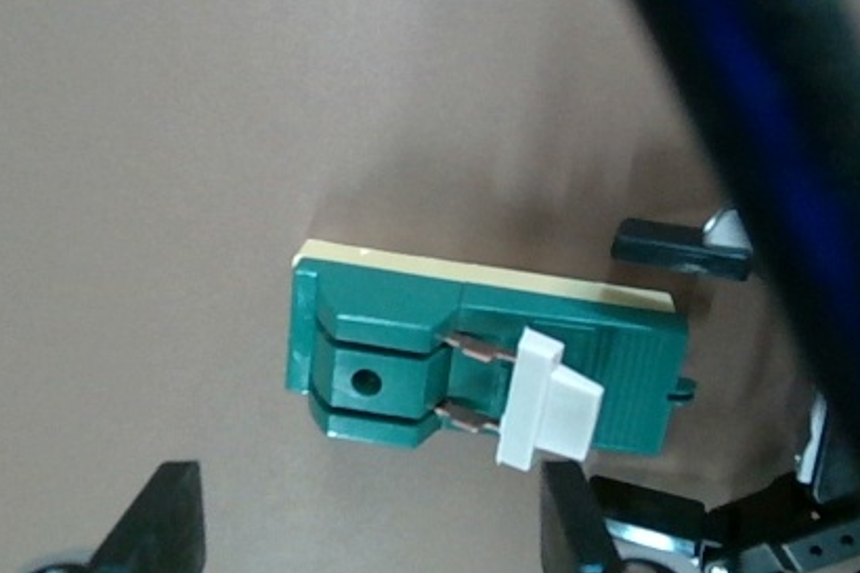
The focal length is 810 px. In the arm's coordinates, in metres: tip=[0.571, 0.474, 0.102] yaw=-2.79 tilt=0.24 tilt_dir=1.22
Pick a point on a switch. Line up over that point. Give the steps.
Switch: pixel (483, 374)
Going straight down, the gripper lands at: (415, 360)
Error right in the picture ≈ 0.017 m
Error up in the picture ≈ -0.012 m
Picture right, in the arm's axes = (cos(yaw), sin(yaw)) = (cos(-2.79), sin(-2.79)) = (-0.939, -0.344)
Picture up, in the arm's axes = (-sin(yaw), cos(yaw)) = (0.344, -0.939)
Move = error right × picture right + error up × picture up = 0.017 × (-0.939, -0.344) + (-0.012) × (0.344, -0.939) = (-0.020, 0.005) m
Goal = tip + move = (0.571, 0.474) + (-0.020, 0.005) = (0.551, 0.479) m
Length of the move = √((-0.020)² + 0.005²) = 0.021 m
Lined up already (within 0.02 m)? 0.021 ≥ 0.02, so no
